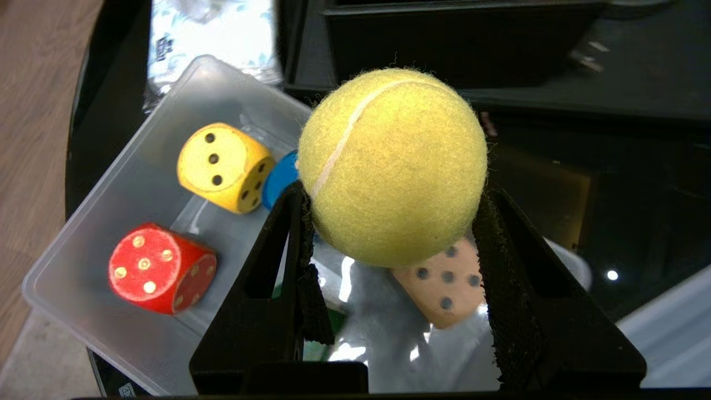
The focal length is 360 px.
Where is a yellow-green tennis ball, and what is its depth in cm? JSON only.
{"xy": [391, 167], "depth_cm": 9.0}
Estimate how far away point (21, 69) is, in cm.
82.9
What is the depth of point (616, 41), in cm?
28.9
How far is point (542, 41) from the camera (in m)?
0.240
